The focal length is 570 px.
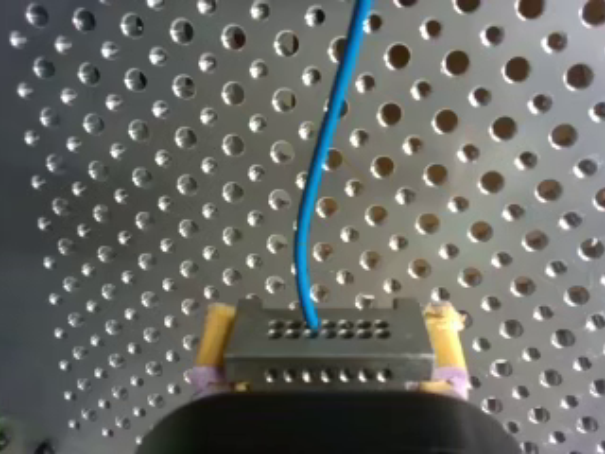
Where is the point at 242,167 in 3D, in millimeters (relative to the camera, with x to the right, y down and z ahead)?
(-24, -24, 230)

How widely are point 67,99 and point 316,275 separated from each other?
12.5cm

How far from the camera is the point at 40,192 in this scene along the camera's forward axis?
259 mm

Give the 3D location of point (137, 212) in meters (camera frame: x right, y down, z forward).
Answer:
(-0.072, -0.006, 0.251)

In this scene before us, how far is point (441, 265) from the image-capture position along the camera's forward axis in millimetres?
226

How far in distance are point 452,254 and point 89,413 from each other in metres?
0.213

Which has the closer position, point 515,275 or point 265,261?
point 515,275

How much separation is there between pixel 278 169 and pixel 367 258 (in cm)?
5.2

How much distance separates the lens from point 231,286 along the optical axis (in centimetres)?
25.4

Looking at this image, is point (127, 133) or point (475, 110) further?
point (127, 133)

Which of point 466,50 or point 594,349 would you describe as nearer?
point 466,50

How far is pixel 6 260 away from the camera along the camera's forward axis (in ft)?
0.918

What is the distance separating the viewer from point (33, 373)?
1.007 feet

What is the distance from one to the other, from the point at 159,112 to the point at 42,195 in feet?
0.239

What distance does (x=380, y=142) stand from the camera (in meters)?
0.213

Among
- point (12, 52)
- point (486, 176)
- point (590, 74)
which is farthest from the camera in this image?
point (12, 52)

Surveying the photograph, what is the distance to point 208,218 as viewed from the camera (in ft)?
0.798

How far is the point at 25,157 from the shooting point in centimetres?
25.4

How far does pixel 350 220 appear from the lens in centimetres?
22.8

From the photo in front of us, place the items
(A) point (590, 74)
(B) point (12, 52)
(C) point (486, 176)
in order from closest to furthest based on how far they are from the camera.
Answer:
(A) point (590, 74)
(C) point (486, 176)
(B) point (12, 52)

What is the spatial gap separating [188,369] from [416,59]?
0.585ft

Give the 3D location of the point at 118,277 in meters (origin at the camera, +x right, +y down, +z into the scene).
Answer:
(-0.085, 0.023, 0.267)

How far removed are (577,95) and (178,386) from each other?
0.220 m
